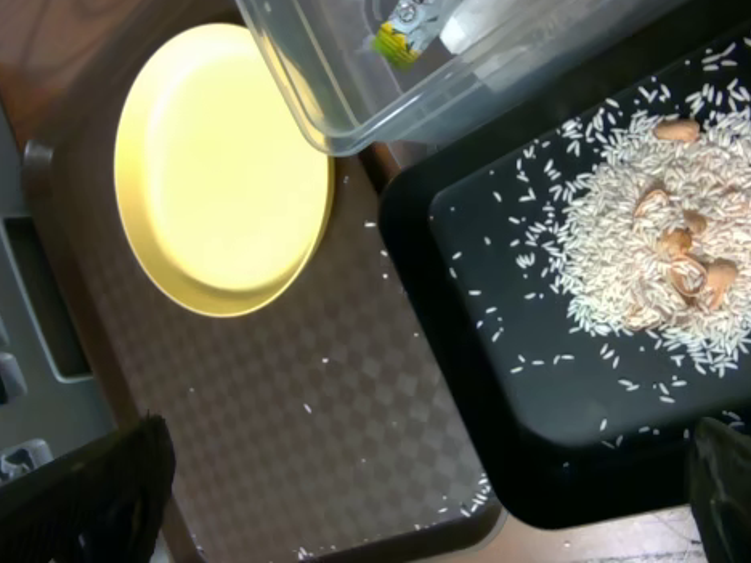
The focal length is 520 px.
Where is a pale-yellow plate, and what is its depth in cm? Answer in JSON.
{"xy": [225, 183], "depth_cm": 35.1}
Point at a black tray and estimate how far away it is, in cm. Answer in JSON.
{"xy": [567, 481], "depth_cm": 27.0}
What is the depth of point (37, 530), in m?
0.065
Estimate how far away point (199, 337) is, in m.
0.380
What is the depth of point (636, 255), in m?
0.248
